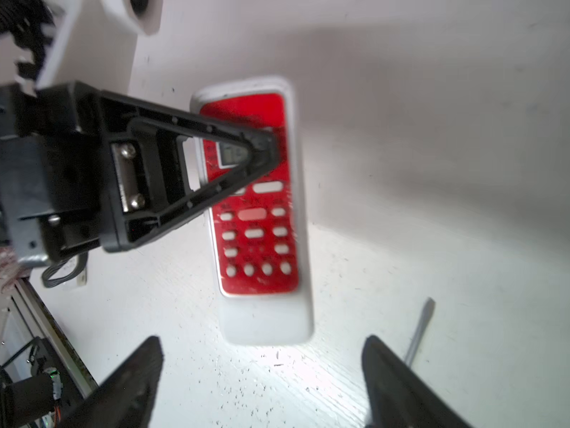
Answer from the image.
Q1. depth of the point at (237, 246)
a: 26.9 centimetres
b: 12.3 centimetres
A1. b

Q2. What's the distance from my viewpoint to the black-handled screwdriver near (419, 330)?
a: 11.5 centimetres
b: 19.4 centimetres
A2. b

Q3. What's the camera depth reading for the remote control near (258, 240)?
a: 12.2 centimetres
b: 69.7 centimetres
c: 21.8 centimetres
d: 39.0 centimetres
A3. a

Q4. Which is further off, the point at (423, 353) or the point at (228, 400)?
a: the point at (228, 400)
b: the point at (423, 353)
A4. a

Q5. So how far away from us is the point at (350, 403) in this picture?
a: 20.8 centimetres
b: 12.4 centimetres
A5. a

Q6. What's the camera's distance to the point at (520, 20)?
a: 30.6 centimetres
b: 49.9 centimetres
c: 18.8 centimetres
A6. c

